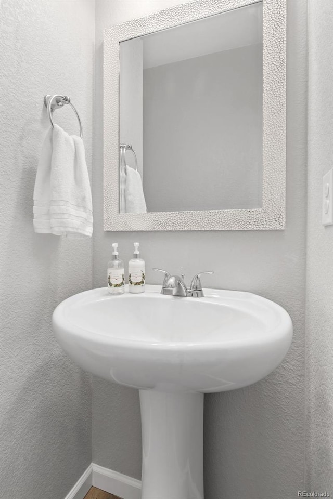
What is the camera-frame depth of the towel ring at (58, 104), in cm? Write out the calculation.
Opposite edges: (66, 95), (81, 138)
Actual span parallel to the image plane ≈ 15.7 cm
Apparent span = sqrt((81 - 66)^2 + (138 - 95)^2) = 46 px
Focal length ≈ 290 px
Depth = focal length * actual span / apparent span = 290 * 15.7 / 46 = 99.0 cm
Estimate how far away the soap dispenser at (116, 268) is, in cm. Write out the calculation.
Opposite edges: (115, 243), (116, 294)
Actual span parallel to the image plane ≈ 18.8 cm
Apparent span = sqrt((116 - 115)^2 + (294 - 243)^2) = 51 px
Depth = focal length * actual span / apparent span = 290 * 18.8 / 51 = 106.9 cm
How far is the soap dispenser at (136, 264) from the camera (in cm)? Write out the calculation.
Opposite edges: (137, 242), (136, 293)
Actual span parallel to the image plane ≈ 18.9 cm
Apparent span = sqrt((137 - 136)^2 + (293 - 242)^2) = 51 px
Depth = focal length * actual span / apparent span = 290 * 18.9 / 51 = 107.5 cm
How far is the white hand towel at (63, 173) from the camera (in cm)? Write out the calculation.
Opposite edges: (56, 124), (56, 235)
Actual span parallel to the image plane ≈ 36.5 cm
Apparent span = 235 - 124 = 111 px
Depth = focal length * actual span / apparent span = 290 * 36.5 / 111 = 95.4 cm
